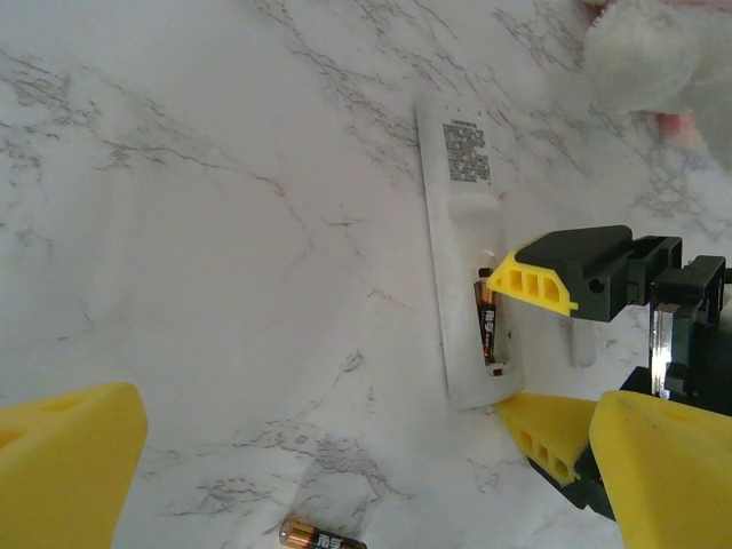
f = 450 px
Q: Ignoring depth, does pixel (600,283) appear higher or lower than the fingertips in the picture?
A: In the picture, pixel (600,283) appears higher than the fingertips.
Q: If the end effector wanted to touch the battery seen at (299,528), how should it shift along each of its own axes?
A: Move 30 mm to the left, 120 mm down and 44 mm forward.
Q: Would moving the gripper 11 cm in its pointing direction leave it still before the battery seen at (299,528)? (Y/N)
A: N
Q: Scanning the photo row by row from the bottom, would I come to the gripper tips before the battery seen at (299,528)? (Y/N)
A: N.
